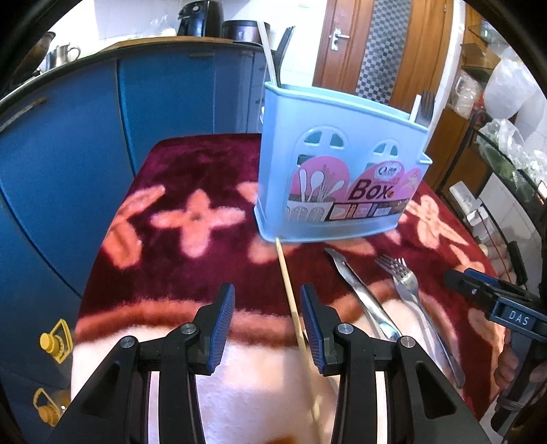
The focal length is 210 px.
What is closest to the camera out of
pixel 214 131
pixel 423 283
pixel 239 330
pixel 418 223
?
pixel 239 330

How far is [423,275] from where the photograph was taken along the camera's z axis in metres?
0.190

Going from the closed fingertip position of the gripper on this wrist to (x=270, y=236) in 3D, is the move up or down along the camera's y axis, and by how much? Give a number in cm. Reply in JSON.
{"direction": "up", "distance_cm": 3.2}

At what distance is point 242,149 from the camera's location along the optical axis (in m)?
0.342

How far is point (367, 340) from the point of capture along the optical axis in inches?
2.61

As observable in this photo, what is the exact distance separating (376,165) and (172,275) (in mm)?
195

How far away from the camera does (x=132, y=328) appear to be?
121 mm

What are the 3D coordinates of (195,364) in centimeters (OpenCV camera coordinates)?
(-2.7, 4.8, 6.4)

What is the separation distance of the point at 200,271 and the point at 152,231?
7.8cm

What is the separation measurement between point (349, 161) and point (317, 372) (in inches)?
6.25

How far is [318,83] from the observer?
1160mm

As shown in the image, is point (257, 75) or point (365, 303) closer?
point (365, 303)

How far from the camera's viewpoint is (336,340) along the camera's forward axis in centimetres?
7.2

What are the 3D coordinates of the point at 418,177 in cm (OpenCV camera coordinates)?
(16.8, -6.3, 18.9)

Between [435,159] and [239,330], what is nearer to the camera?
[239,330]

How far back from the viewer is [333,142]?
13.9 centimetres

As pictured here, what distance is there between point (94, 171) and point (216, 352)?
572mm

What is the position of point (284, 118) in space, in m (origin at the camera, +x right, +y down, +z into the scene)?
(0.010, -0.077, 0.126)

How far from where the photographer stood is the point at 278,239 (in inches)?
7.98

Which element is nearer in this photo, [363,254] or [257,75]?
[363,254]

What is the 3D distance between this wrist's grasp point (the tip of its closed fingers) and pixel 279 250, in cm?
6.6

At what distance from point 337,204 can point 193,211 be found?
153 mm

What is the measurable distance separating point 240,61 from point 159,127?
23.70 inches

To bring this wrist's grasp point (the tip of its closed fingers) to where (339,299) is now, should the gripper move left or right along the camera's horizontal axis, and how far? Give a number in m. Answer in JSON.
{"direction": "right", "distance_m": 0.059}

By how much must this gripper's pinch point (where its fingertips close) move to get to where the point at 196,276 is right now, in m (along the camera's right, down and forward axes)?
(-0.061, 0.001, 0.037)

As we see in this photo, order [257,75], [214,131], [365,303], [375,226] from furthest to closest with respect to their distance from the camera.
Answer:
[257,75], [214,131], [375,226], [365,303]

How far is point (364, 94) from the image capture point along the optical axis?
3.629ft
